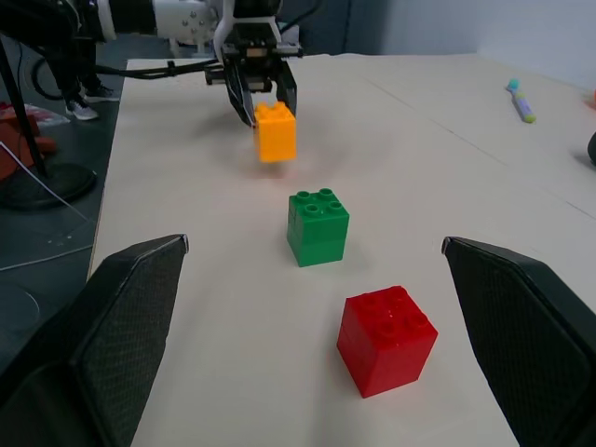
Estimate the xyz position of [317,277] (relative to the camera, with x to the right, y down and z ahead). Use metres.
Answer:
(0.014, 0.035, 0.230)

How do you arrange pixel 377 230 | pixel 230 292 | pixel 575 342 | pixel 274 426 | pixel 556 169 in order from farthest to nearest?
pixel 556 169 → pixel 377 230 → pixel 230 292 → pixel 274 426 → pixel 575 342

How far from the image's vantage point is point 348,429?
0.155 m

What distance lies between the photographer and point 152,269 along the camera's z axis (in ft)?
0.256

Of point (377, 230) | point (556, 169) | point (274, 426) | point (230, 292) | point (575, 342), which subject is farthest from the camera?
point (556, 169)

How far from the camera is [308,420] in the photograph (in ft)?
0.516

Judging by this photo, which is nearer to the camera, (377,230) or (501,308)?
(501,308)

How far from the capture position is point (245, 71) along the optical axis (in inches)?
13.39

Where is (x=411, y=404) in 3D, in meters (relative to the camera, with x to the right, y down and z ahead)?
(0.052, 0.083, 0.164)

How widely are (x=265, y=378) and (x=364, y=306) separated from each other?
0.190 ft

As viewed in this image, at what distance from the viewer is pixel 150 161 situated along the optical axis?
0.343m

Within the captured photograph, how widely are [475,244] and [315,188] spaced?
0.231 meters

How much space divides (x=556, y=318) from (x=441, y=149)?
37.1 cm

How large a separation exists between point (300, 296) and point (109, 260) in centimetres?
15.1

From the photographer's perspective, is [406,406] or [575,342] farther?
[406,406]

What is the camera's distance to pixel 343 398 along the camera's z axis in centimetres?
16.6

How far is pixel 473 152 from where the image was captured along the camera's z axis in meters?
0.401

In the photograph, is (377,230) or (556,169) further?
(556,169)

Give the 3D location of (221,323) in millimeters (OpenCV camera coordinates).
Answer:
(-39, 55, 196)

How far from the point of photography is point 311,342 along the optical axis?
0.190 metres

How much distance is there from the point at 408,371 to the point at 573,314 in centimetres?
11.5

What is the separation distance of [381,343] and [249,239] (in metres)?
0.132

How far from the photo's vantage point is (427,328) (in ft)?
0.506
